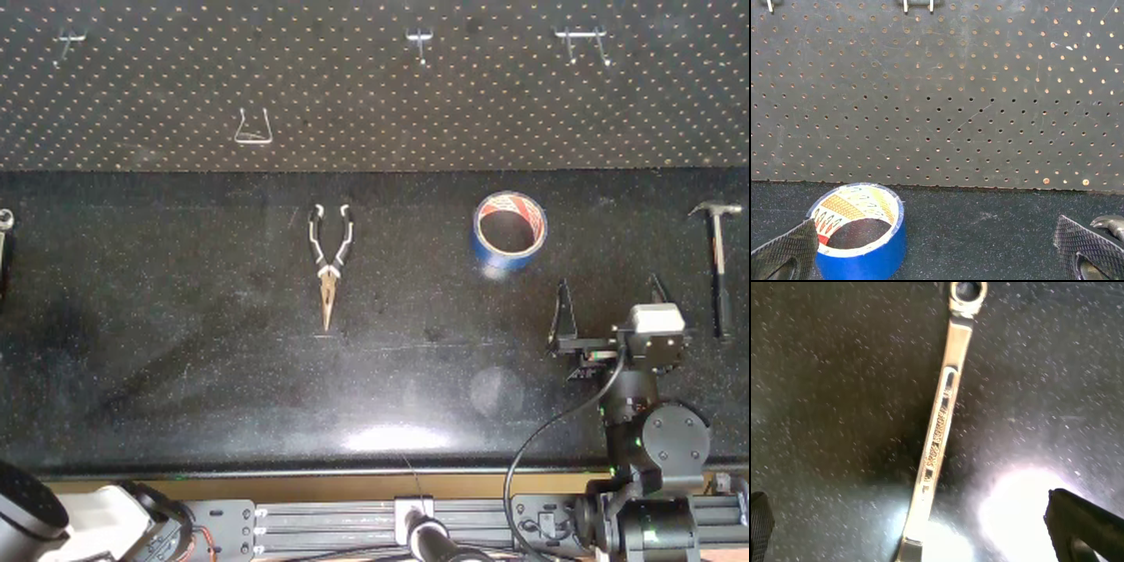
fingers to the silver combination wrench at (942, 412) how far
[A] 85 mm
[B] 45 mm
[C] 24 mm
A
